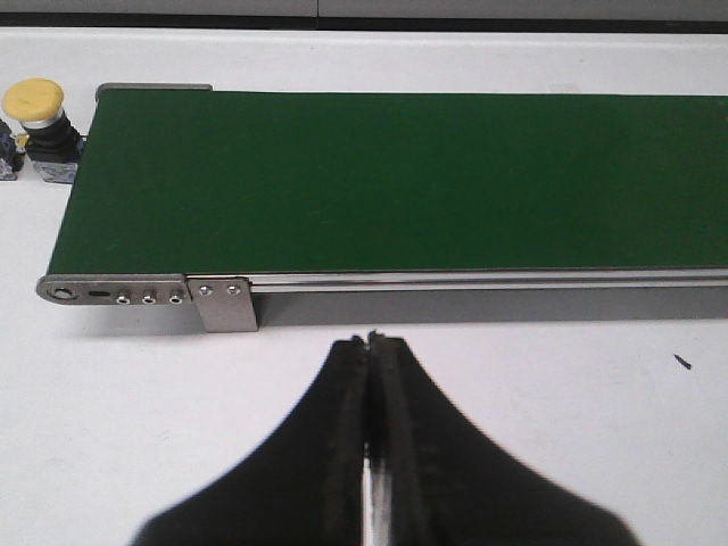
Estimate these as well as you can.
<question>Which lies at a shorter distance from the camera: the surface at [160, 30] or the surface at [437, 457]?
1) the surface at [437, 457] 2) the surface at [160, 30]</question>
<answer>1</answer>
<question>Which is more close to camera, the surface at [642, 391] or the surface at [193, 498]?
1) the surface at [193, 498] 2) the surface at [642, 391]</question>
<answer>1</answer>
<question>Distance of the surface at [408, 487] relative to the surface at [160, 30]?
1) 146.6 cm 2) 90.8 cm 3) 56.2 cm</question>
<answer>3</answer>
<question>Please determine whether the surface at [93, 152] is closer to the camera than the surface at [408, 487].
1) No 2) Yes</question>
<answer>1</answer>
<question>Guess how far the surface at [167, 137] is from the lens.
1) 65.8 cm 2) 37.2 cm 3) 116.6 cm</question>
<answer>2</answer>
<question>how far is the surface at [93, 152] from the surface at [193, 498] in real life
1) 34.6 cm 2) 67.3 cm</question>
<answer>1</answer>
